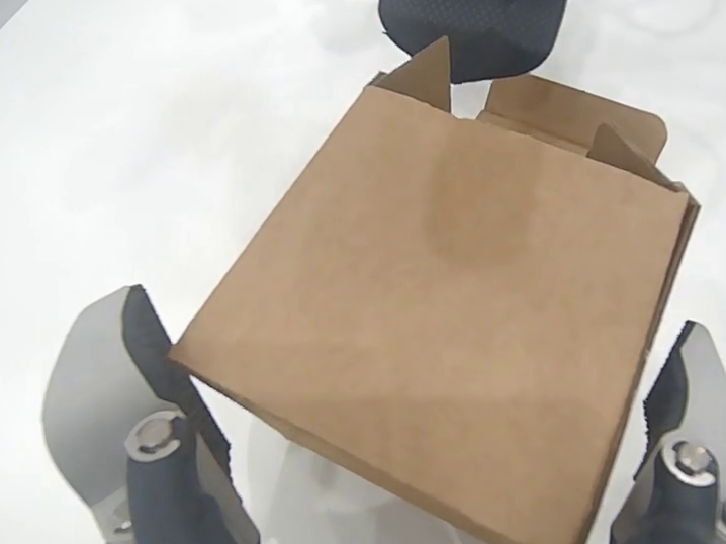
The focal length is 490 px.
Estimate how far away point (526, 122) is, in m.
0.207
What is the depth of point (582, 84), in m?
0.232
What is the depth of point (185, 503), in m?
0.071
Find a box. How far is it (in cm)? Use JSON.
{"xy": [441, 326], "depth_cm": 9.3}
